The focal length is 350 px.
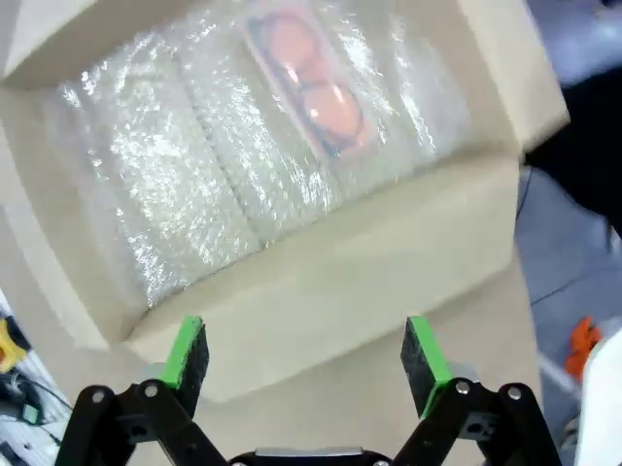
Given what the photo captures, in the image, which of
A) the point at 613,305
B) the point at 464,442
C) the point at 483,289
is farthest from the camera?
the point at 613,305

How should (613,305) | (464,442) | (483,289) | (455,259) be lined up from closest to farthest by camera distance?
(455,259) < (483,289) < (464,442) < (613,305)

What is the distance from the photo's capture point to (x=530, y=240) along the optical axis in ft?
4.197

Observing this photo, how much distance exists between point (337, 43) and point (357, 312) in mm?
234

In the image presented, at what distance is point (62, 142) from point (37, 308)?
217mm

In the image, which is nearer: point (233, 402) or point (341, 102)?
point (341, 102)

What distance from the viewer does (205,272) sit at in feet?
1.048

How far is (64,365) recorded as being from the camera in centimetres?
35.2

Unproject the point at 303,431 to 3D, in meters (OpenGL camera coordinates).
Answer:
(-0.010, -0.231, -0.383)

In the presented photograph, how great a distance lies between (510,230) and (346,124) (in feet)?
0.578

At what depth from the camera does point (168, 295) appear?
31.2cm

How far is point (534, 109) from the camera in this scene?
237mm

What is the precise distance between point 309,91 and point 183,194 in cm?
14.6

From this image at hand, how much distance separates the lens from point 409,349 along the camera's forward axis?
0.415ft

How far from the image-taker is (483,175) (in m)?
0.238

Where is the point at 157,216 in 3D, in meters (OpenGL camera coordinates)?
(-0.144, 0.022, -0.309)

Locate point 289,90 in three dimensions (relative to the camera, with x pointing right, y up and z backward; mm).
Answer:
(-19, 124, -276)

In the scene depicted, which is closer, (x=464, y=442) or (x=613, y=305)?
(x=464, y=442)

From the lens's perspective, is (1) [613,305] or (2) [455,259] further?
(1) [613,305]

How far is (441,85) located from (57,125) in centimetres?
35.2

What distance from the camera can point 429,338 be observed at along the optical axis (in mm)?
119

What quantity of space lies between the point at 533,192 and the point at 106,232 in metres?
1.467

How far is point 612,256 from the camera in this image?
4.370ft
